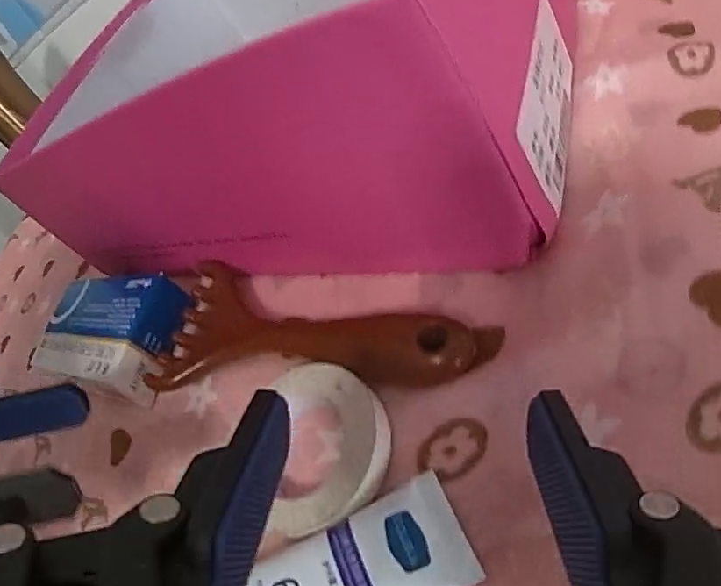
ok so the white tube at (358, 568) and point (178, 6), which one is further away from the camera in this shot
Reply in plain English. That's point (178, 6).
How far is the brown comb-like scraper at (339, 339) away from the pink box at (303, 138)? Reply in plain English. My estimate is 7.0 cm.
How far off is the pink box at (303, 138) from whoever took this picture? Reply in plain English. It's 14.7 cm away.
